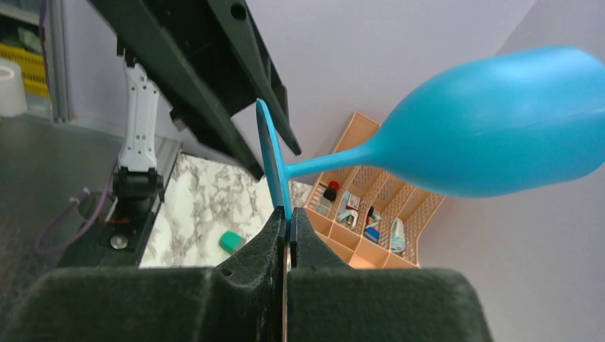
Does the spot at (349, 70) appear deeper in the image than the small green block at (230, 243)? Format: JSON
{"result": true}
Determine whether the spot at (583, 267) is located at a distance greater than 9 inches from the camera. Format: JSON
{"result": true}
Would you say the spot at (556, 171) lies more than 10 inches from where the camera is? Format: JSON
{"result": false}
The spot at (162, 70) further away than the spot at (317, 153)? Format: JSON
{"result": false}
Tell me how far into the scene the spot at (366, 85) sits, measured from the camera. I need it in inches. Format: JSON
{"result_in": 33.6}
